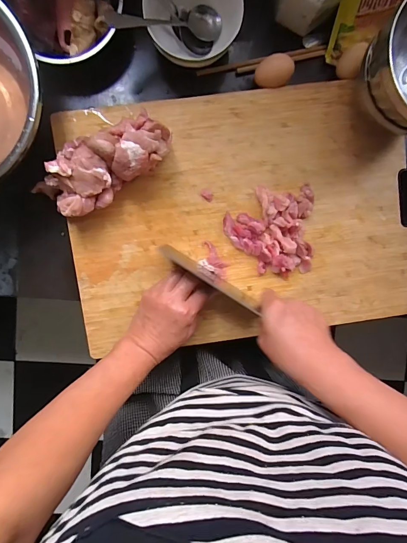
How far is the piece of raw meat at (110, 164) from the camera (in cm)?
43.2
